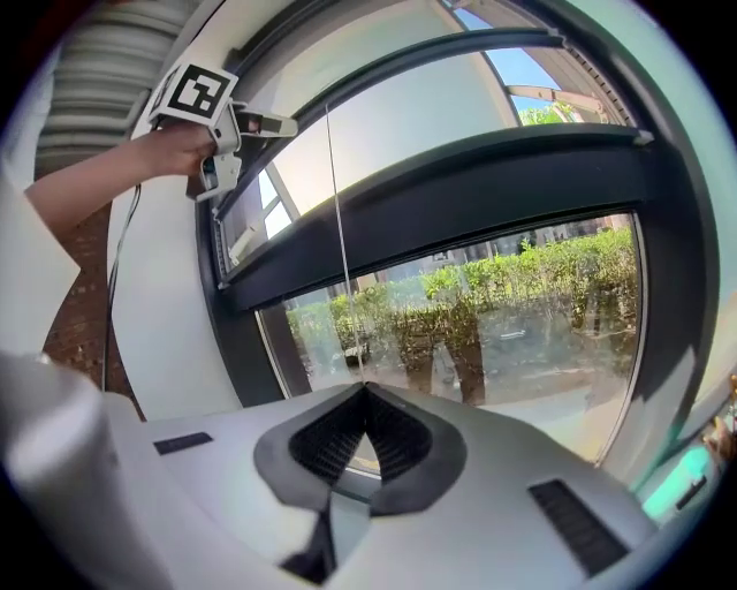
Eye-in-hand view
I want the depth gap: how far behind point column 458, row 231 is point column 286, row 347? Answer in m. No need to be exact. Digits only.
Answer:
0.35
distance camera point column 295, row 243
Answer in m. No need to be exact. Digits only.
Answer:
0.24
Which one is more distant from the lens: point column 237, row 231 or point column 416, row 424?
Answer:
point column 237, row 231
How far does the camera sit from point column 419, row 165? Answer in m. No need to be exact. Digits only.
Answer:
0.14
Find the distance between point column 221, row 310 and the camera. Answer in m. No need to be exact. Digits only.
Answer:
0.37
